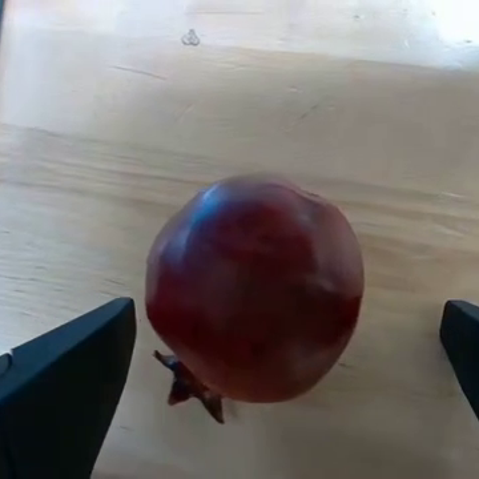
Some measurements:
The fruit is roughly 4.4 centimetres across.
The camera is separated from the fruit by 7.9 centimetres.
